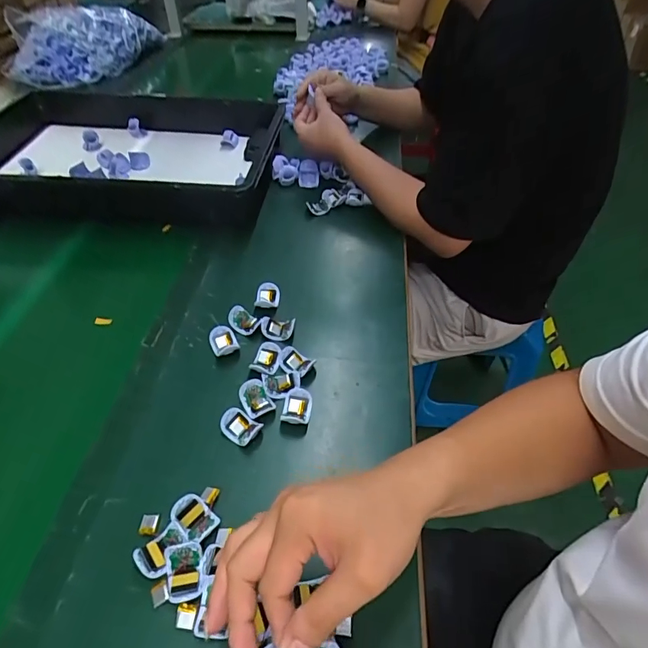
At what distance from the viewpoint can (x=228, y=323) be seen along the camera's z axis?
561mm

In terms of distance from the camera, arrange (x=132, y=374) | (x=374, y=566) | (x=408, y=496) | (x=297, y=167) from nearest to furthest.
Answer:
(x=374, y=566) < (x=408, y=496) < (x=132, y=374) < (x=297, y=167)

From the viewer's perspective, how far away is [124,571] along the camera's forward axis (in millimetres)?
376

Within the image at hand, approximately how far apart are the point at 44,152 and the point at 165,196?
409mm

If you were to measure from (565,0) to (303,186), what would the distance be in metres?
0.468

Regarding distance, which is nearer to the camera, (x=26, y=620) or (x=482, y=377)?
(x=26, y=620)

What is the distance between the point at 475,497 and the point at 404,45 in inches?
58.29

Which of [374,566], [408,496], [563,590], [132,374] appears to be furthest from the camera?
[132,374]

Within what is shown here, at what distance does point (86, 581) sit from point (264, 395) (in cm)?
22.6

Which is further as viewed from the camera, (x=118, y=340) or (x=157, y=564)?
(x=118, y=340)

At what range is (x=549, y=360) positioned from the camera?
1511mm

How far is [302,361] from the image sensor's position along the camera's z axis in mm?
529

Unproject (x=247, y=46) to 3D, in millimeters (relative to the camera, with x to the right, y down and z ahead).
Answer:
(-255, -922, 1457)

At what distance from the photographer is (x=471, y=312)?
2.753ft

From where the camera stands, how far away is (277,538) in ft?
0.864

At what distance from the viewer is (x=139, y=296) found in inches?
32.38

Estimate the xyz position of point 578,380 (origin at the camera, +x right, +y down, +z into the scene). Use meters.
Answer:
(0.226, 0.051, 0.391)

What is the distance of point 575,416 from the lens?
368 millimetres

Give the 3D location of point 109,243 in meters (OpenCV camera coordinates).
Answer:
(-0.371, -0.140, 0.760)

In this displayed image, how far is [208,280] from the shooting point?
0.638 meters

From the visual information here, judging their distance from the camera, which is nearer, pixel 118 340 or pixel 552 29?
pixel 552 29

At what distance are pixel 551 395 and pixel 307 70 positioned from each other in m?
1.083

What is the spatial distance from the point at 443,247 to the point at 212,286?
365 mm
